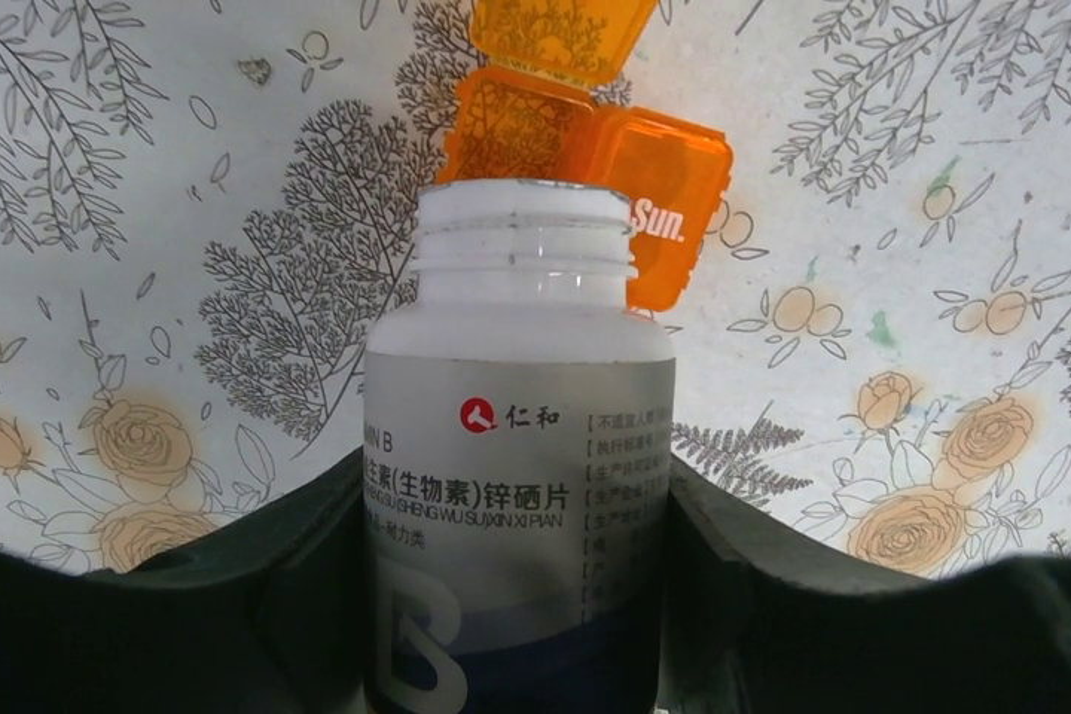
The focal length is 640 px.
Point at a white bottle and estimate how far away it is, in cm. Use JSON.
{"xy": [519, 375], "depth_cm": 8.3}
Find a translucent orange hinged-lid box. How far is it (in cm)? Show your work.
Location: (567, 37)
Edges: (473, 43), (635, 43)
Size in the image = 635 - 473 = 162 px
True size ≈ 2.9 cm
Depth = focal length × true size / size in the image = 640 × 2.9 / 162 = 11.5 cm
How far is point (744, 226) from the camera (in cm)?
16.0
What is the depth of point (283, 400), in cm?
17.5
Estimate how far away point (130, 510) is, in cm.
18.8
